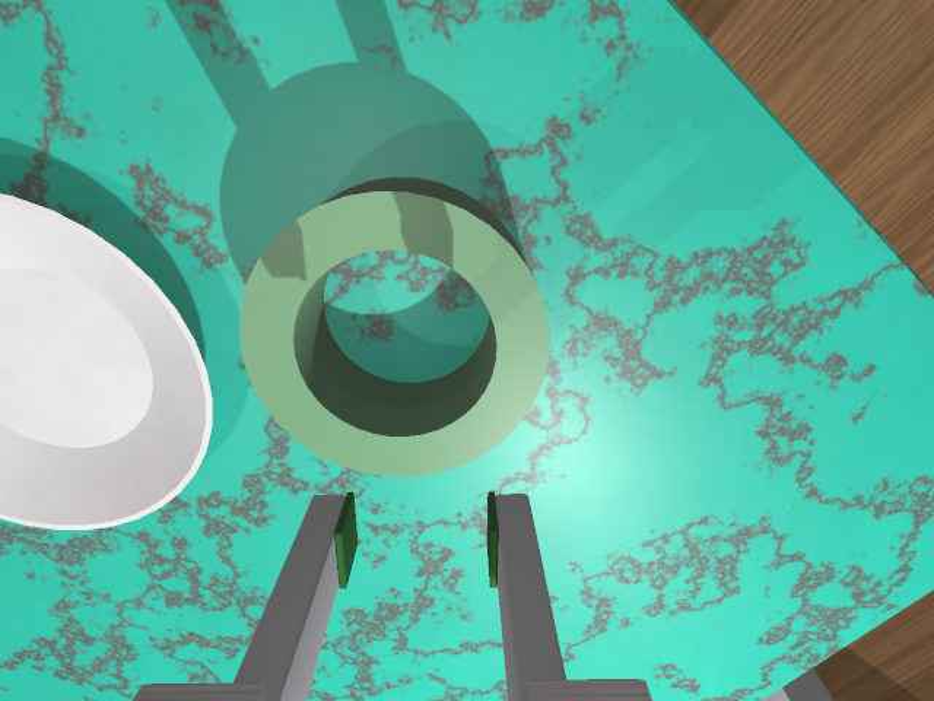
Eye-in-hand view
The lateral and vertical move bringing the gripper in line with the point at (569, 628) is 7.8 centimeters right and 18.0 centimeters down.
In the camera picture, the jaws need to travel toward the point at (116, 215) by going up.
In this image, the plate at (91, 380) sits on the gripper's left.
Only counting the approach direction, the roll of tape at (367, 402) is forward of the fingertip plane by 8.9 centimeters.
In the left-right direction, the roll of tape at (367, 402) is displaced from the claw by 3.0 centimeters left.
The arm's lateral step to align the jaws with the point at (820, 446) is 19.9 centimeters right.
